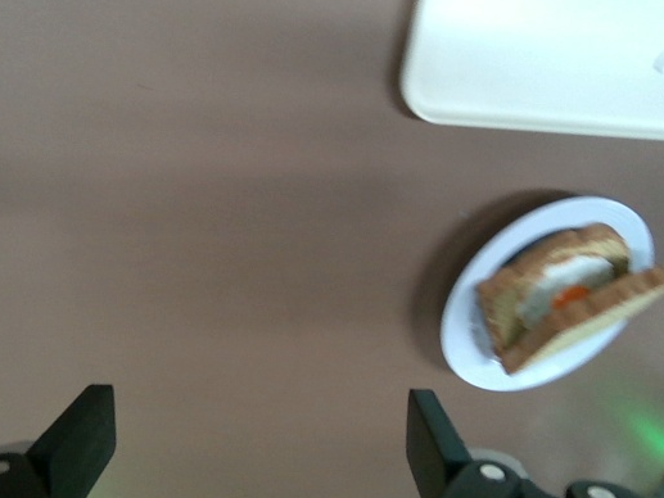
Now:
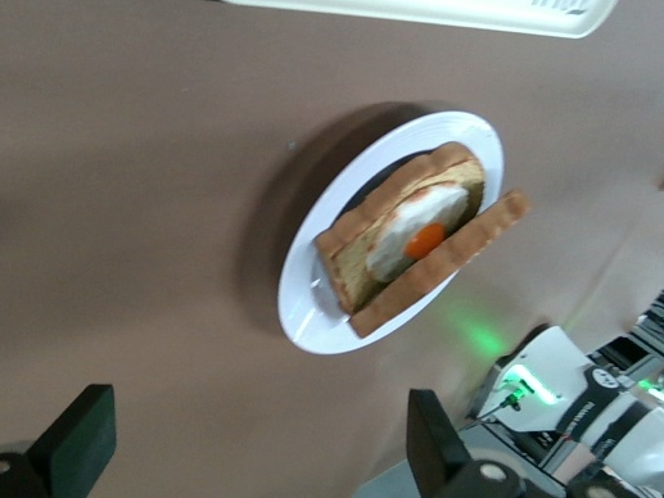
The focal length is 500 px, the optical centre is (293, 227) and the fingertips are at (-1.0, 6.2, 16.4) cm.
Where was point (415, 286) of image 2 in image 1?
[552, 325]
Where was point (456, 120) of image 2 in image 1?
[602, 205]
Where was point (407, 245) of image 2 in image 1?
[553, 302]
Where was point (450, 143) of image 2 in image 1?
[595, 223]
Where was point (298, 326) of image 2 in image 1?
[457, 357]
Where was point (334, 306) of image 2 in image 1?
[488, 348]
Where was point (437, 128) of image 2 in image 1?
[584, 210]
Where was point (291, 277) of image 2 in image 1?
[453, 313]
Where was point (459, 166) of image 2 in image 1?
[601, 241]
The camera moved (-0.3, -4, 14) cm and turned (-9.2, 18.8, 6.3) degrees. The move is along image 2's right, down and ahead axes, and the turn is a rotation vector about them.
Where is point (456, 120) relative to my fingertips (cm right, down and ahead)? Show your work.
Match in image 1: (602, 205)
Lens distortion: small
Corrected for the turn = (602, 205) rotated by (9.2, -18.8, -6.3) degrees = (404, 109)
Shift in x = 404 − 456 = -52 px
Pixels from centre = 404 − 293 = 111 px
Depth = (focal length × move right − pixels from centre × move ahead) ÷ shift = (500 × (-0.3) − 111 × 14) ÷ (-52) = (-150 − 1554) ÷ (-52) = -1704 ÷ (-52) = 32.8 cm
Right of the camera ≈ 10.8 cm
Down from the camera ≈ -7.1 cm
From the fingertips = (right, down, depth) − fingertips = (10.8, -7.1, 32.8) − (-1.0, 6.2, 16.4) = (11.8, -13.3, 16.4) cm
Is that point where the fingertips would close? no
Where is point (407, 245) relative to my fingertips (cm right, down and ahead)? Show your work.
Match in image 1: (553, 302)
Lens distortion: small
Corrected for the turn = (553, 302) rotated by (9.2, -18.8, -6.3) degrees = (370, 200)
Shift in y = 200 − 245 = -45 px
Pixels from centre = 200 − 227 = -27 px
Depth = (focal length × move down − pixels from centre × move ahead) ÷ shift = (500 × (-4) − (-27) × 14) ÷ (-45) = (-2000 − (-378)) ÷ (-45) = -1622 ÷ (-45) = 36.0 cm
Right of the camera = (x − centre x) × depth ÷ focal length = (407 − 293) × 36.0 ÷ 500 = 8.2 cm
Down from the camera = (y − centre y) × depth ÷ focal length = (245 − 227) × 36.0 ÷ 500 = 1.3 cm
From the fingertips = (right, down, depth) − fingertips = (8.2, 1.3, 36.0) − (-1.0, 6.2, 16.4) = (9.2, -4.9, 19.6) cm
Is that point where the fingertips would close? no
